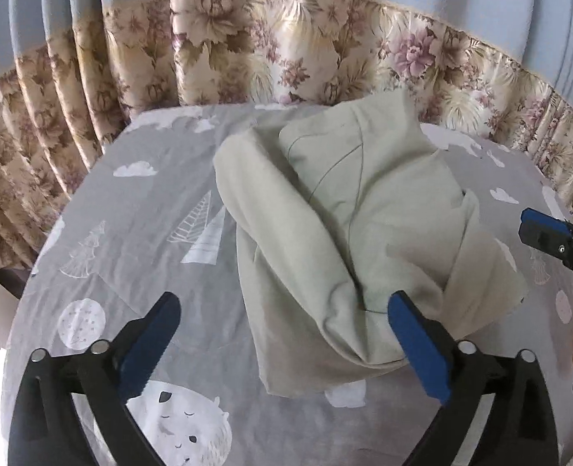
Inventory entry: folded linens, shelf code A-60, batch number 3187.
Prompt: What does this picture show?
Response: A crumpled pale grey-green cloth item lies on a grey printed sheet, with floral fabric behind it and dark gripper fingers in the foreground.

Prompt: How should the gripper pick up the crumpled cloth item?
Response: Pinch a raised fold gently and lift slowly, without catching the sheet underneath.

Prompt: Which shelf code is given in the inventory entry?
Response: The shelf code is A-60.

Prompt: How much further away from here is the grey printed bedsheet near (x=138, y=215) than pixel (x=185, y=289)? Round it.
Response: 5cm

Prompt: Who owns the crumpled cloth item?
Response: The photo can't tell me that.

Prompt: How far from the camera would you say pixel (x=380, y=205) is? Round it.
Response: 17cm

